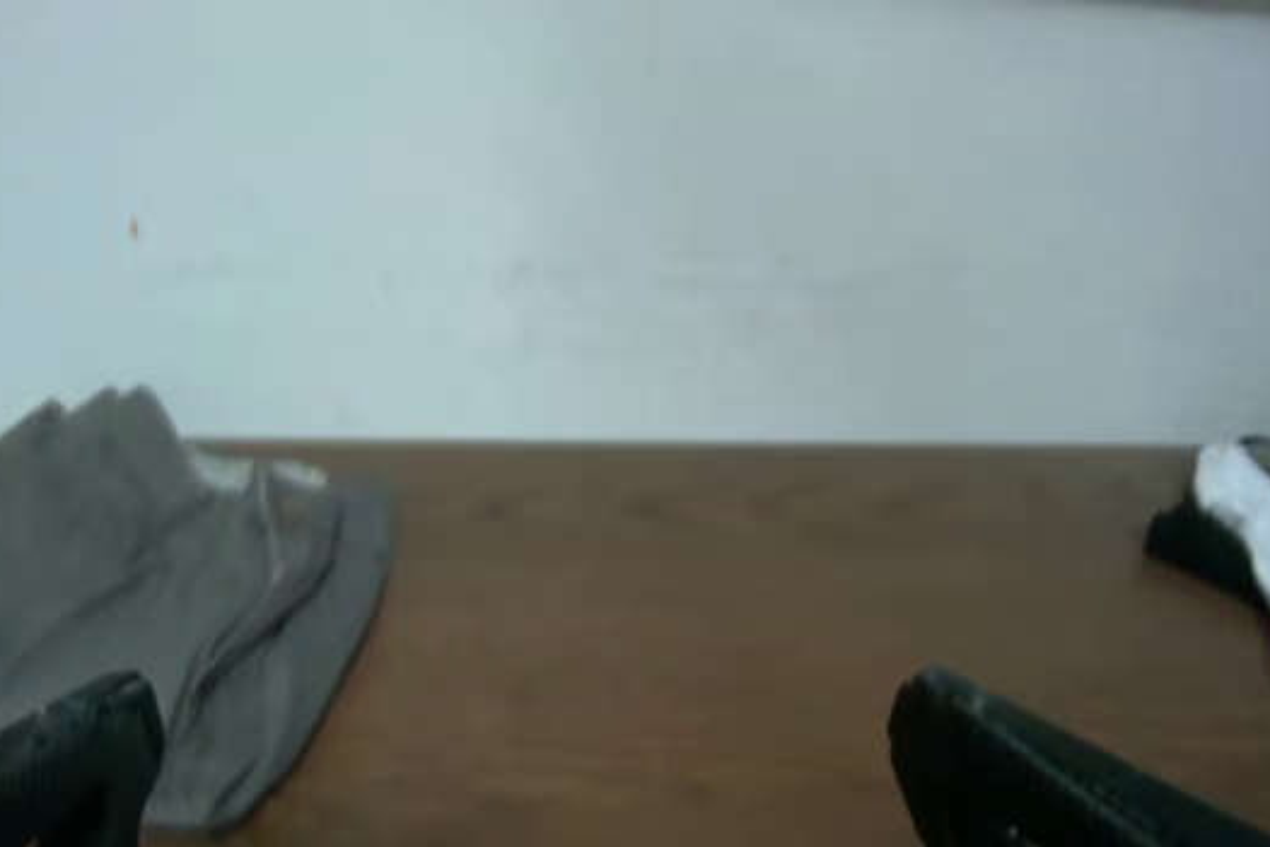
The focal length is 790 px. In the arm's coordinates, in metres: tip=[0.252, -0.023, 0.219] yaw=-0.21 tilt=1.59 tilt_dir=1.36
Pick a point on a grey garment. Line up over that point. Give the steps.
Grey garment: pixel (59, 565)
Going straight down, the gripper lands: below the picture
Gap right in the picture ~ -0.228 m
Gap up in the picture ~ 0.264 m
Picture right, in the arm's axes = (cos(yaw), sin(yaw)) = (cos(-0.21), sin(-0.21)) = (0.978, -0.208)
Picture up, in the arm's axes = (-sin(yaw), cos(yaw)) = (0.208, 0.978)
Move = gap right * picture right + gap up * picture up = -0.228 * (0.978, -0.208) + 0.264 * (0.208, 0.978) = (-0.168, 0.306) m
Target = tip + move = (0.252, -0.023) + (-0.168, 0.306) = (0.084, 0.283) m
Length of the move = sqrt((-0.168)**2 + 0.306**2) = 0.349 m
Lined up before moving (within 0.02 m)? 0.349 >= 0.02, so no
